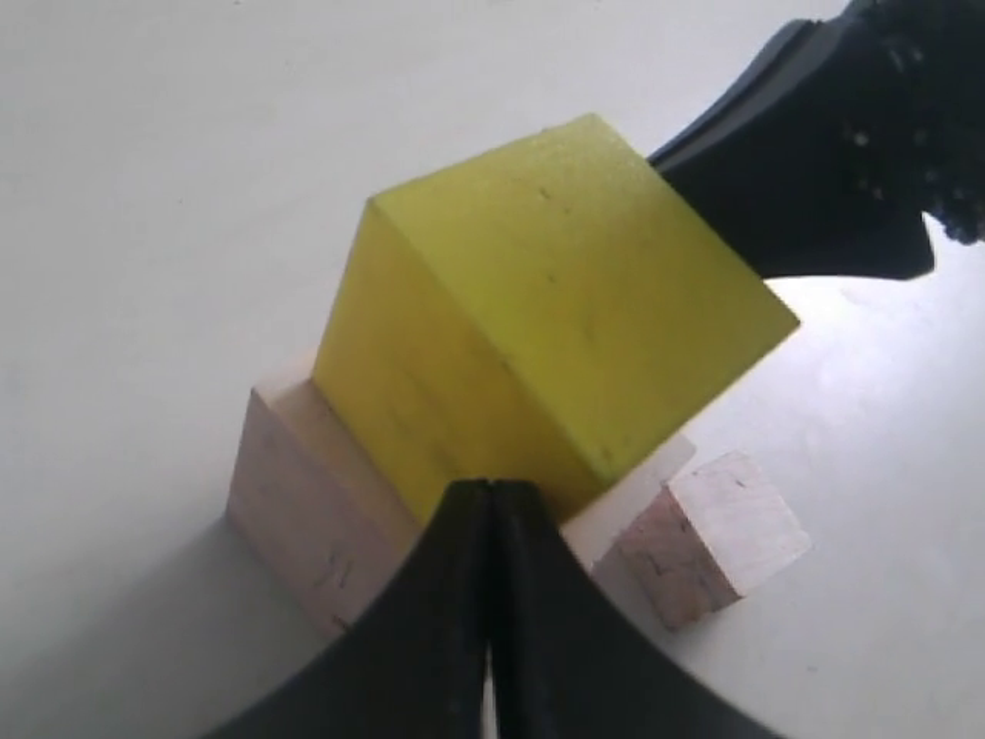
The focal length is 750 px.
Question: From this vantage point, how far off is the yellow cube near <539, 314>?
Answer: ~12.1 centimetres

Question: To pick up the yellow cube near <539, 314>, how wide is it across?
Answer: ~5.8 centimetres

